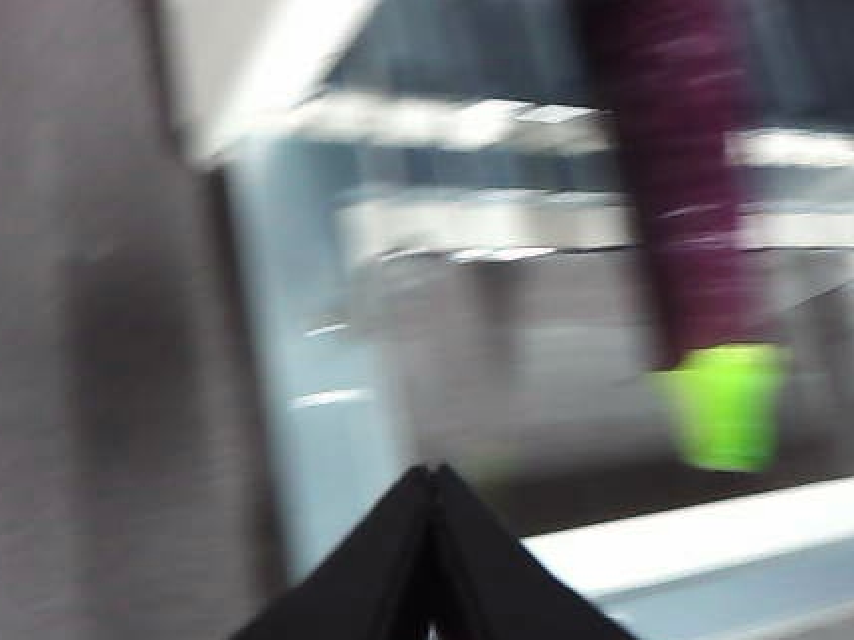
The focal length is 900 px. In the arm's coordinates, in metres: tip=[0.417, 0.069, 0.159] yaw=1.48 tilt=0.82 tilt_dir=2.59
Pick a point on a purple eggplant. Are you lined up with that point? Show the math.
Purple eggplant: pixel (662, 44)
Spot straight below the gripper: (202, 591)
Error right in the image ≈ 0.092 m
Error up in the image ≈ 0.139 m
Image right, in the arm's axes = (cos(yaw), sin(yaw)) = (cos(1.48), sin(1.48)) = (0.091, 0.996)
Image up, in the arm's axes = (-sin(yaw), cos(yaw)) = (-0.996, 0.091)
Move = error right × image right + error up × image up = 0.092 × (0.091, 0.996) + 0.139 × (-0.996, 0.091) = (-0.130, 0.104) m
New position = tip + move = (0.417, 0.069) + (-0.130, 0.104) = (0.287, 0.173) m
Length of the move = √((-0.130)² + 0.104²) = 0.166 m
Lined up (within 0.02 m)? 0.166 ≥ 0.02, so no
